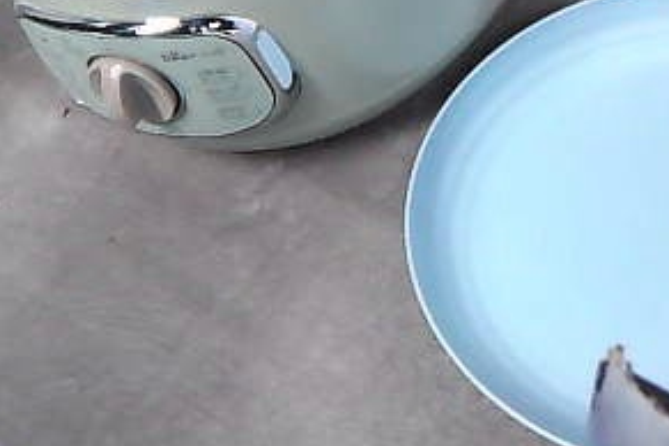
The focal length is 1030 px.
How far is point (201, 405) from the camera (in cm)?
43.4
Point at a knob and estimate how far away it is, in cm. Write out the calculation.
Pixel: (136, 97)
Endpoints: (88, 74), (177, 110)
Apparent span = √((177 - 88)² + (110 - 74)²) = 96 px
Real span ≈ 3.9 cm
Depth = focal length × real span / apparent span = 1030 × 3.9 / 96 = 41.8 cm
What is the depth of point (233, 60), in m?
0.39
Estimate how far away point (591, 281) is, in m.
0.40
